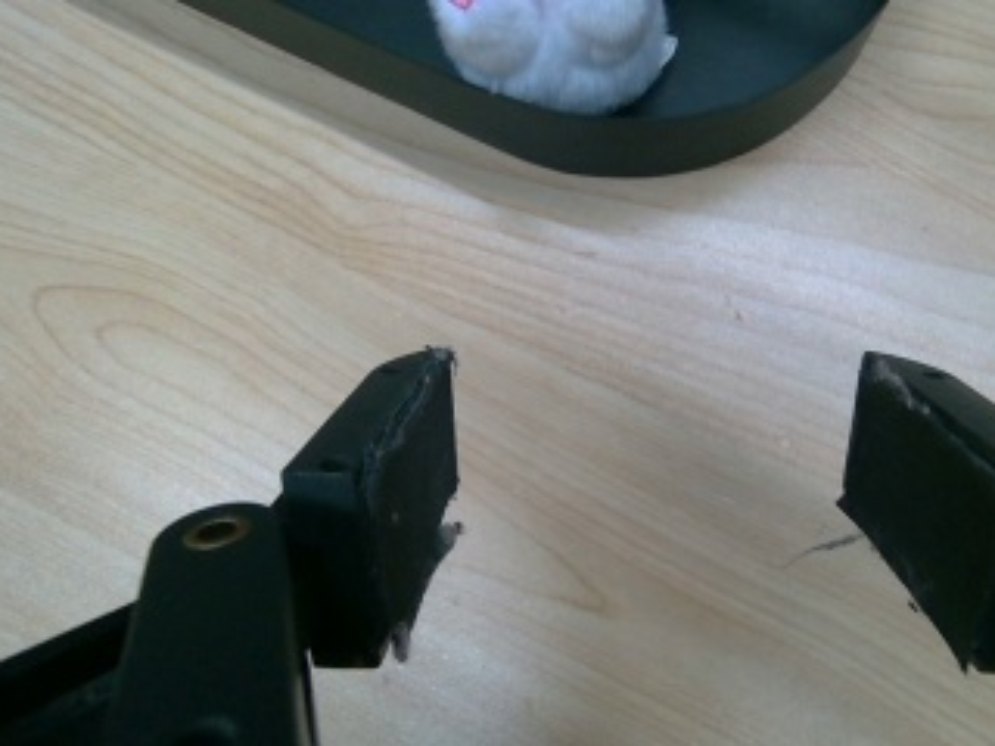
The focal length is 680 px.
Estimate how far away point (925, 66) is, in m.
0.187
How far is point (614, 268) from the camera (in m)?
0.179
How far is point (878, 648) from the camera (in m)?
0.161
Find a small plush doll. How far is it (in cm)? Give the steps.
Location: (570, 54)
Edge pixels: (452, 57), (670, 57)
Size in the image = 670 - 452 = 218 px
Actual size ≈ 5.2 cm
Distance = focal length * actual size / size in the image = 680 * 5.2 / 218 = 16.2 cm
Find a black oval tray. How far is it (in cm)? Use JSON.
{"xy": [769, 51], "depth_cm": 18.7}
